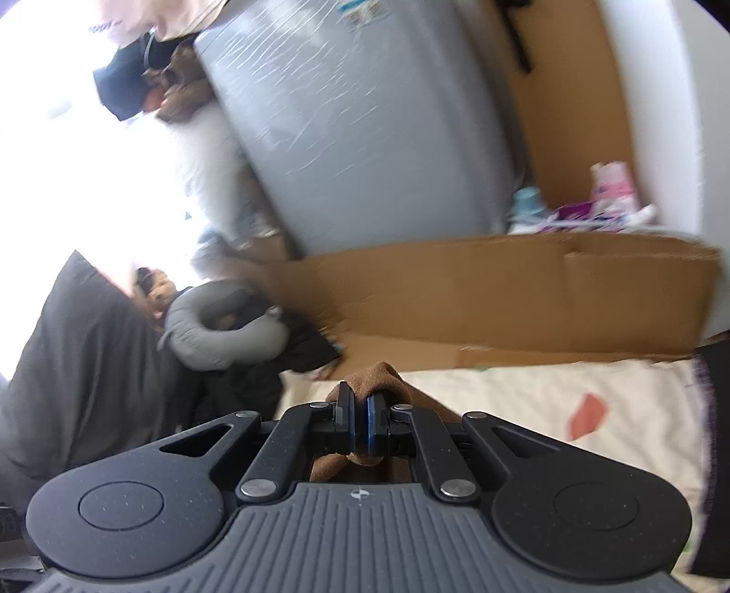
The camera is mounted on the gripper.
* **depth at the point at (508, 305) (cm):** 51.5
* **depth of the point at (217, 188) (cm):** 63.5
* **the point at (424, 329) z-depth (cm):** 67.1
